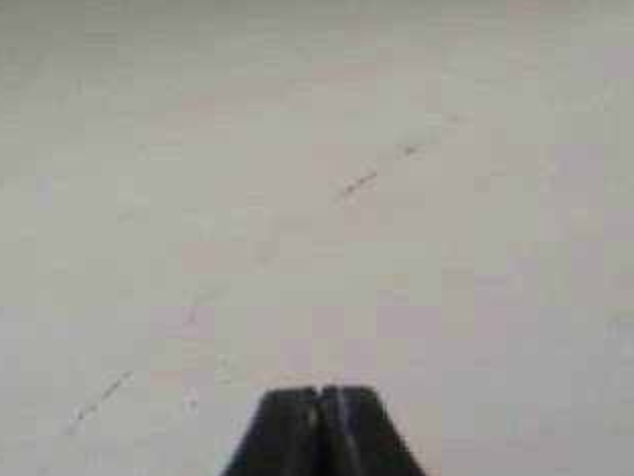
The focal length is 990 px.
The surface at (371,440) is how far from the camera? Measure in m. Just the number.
0.101
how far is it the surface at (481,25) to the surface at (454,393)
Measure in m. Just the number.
0.187
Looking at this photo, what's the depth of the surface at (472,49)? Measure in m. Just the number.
0.412
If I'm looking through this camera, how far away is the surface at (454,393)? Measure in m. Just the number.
0.298
